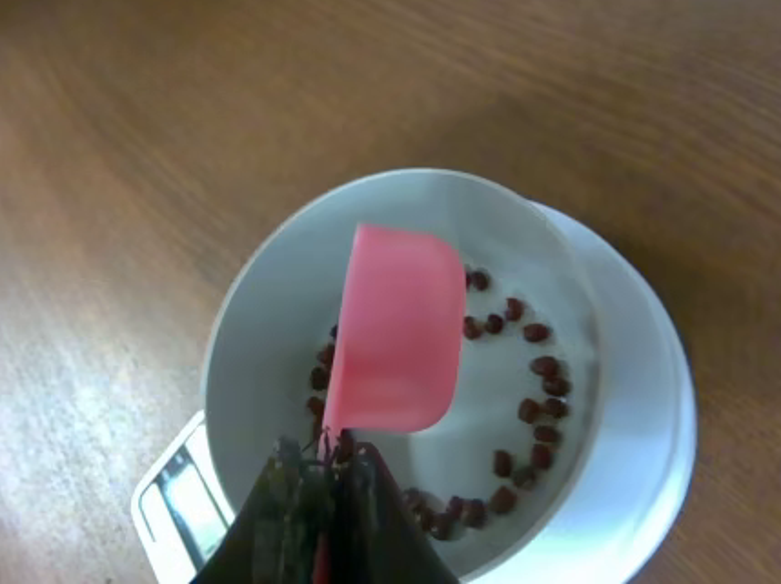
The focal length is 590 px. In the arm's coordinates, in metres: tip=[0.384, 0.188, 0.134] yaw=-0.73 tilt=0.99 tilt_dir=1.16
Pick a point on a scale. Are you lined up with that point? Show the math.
Scale: pixel (603, 535)
Going straight down, the gripper lands at: (484, 517)
Gap right in the image ≈ 0.032 m
Gap up in the image ≈ -0.005 m
Image right, in the arm's axes = (cos(yaw), sin(yaw)) = (cos(-0.73), sin(-0.73)) = (0.745, -0.667)
Image up, in the arm's axes = (-sin(yaw), cos(yaw)) = (0.667, 0.745)
Move = gap right × image right + gap up × image up = 0.032 × (0.745, -0.667) + (-0.005) × (0.667, 0.745) = (0.021, -0.025) m
Goal = tip + move = (0.384, 0.188) + (0.021, -0.025) = (0.405, 0.163) m
Distance to move = √(0.021² + (-0.025)²) = 0.033 m
Lined up (within 0.02 m)? 0.033 ≥ 0.02, so no
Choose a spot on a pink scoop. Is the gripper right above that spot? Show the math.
Pink scoop: pixel (401, 319)
Going straight down, the gripper lands at: (484, 517)
Gap right in the image ≈ 0.012 m (as if seen from straight overhead; perspective puts the point's pixel left of the landing spot)
Gap up in the image ≈ 0.026 m
Image right, in the arm's axes = (cos(yaw), sin(yaw)) = (cos(-0.73), sin(-0.73)) = (0.745, -0.667)
Image up, in the arm's axes = (-sin(yaw), cos(yaw)) = (0.667, 0.745)
Move = gap right × image right + gap up × image up = 0.012 × (0.745, -0.667) + 0.026 × (0.667, 0.745) = (0.026, 0.011) m
Goal = tip + move = (0.384, 0.188) + (0.026, 0.011) = (0.410, 0.199) m
Distance to move = √(0.026² + 0.011²) = 0.028 m
Lined up (within 0.02 m)? 0.028 ≥ 0.02, so no
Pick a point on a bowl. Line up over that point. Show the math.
Bowl: pixel (279, 310)
Going straight down, the gripper lands at: (484, 517)
Gap right in the image ≈ -0.059 m
Gap up in the image ≈ 0.068 m
Image right, in the arm's axes = (cos(yaw), sin(yaw)) = (cos(-0.73), sin(-0.73)) = (0.745, -0.667)
Image up, in the arm's axes = (-sin(yaw), cos(yaw)) = (0.667, 0.745)
Move = gap right × image right + gap up × image up = -0.059 × (0.745, -0.667) + 0.068 × (0.667, 0.745) = (0.001, 0.090) m
Goal = tip + move = (0.384, 0.188) + (0.001, 0.090) = (0.385, 0.278) m
Distance to move = √(0.001² + 0.090²) = 0.090 m
Lined up before moving (within 0.02 m)? 0.090 ≥ 0.02, so no
